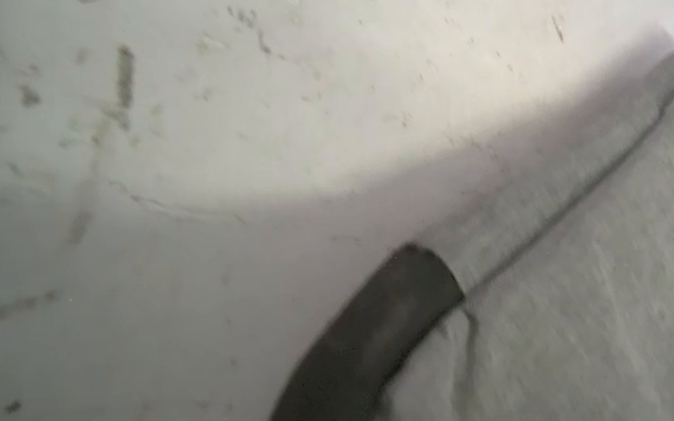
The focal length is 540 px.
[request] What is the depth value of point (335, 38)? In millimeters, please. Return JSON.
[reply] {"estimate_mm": 144}
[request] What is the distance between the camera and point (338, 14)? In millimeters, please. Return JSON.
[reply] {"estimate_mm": 146}
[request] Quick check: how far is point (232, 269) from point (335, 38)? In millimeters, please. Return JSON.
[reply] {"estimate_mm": 62}
